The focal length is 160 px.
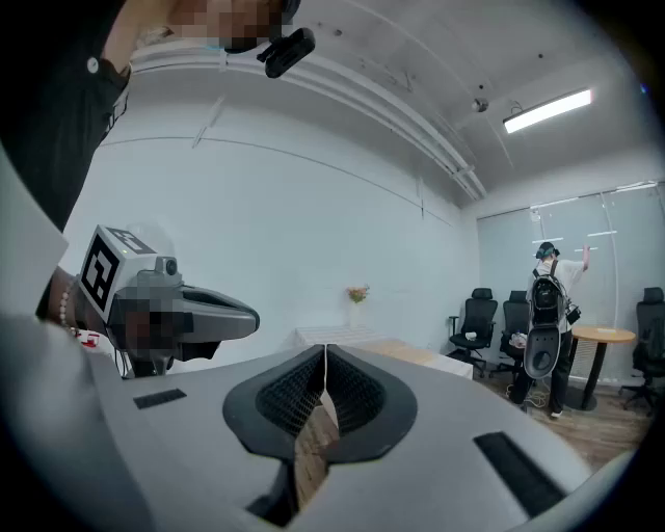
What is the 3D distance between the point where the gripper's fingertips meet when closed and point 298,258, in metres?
1.066

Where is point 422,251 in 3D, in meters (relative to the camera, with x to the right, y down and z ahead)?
(1.090, -0.162, 1.723)

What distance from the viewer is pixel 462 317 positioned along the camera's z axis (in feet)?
6.847

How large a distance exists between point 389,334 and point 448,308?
1246 mm

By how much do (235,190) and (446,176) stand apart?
3231 mm

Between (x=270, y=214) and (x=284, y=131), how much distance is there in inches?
32.88

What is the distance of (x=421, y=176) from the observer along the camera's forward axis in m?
1.863

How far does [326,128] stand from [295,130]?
34.7 centimetres

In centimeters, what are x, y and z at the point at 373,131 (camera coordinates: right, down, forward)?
(52.2, -166.4, 156.0)

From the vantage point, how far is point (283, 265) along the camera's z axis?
109.3 cm

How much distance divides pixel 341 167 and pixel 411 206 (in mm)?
971

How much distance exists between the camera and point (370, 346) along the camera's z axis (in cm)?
83.4

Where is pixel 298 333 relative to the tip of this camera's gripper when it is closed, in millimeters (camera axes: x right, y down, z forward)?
(-219, 414, 915)

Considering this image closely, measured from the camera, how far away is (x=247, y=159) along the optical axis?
39.42 inches

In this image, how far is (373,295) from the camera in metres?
1.392

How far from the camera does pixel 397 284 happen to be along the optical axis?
1.521 meters

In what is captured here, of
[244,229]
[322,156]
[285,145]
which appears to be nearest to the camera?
[244,229]

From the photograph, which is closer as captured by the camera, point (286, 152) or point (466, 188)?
point (286, 152)

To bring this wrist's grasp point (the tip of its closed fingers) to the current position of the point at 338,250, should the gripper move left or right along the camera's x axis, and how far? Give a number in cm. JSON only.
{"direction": "right", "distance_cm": 6.2}

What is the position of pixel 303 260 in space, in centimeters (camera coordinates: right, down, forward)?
(-20.5, -3.9, 115.6)

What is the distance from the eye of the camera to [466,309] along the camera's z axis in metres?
1.986

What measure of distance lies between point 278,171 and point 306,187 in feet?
0.822

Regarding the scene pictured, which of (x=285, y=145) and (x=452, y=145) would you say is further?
(x=452, y=145)

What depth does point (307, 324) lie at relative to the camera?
1136 mm

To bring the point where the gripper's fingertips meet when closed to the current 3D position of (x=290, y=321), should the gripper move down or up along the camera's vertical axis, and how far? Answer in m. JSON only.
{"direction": "down", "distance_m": 0.358}

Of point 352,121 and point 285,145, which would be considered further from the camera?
point 352,121

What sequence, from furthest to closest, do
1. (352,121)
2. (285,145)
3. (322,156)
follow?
(352,121) > (322,156) > (285,145)
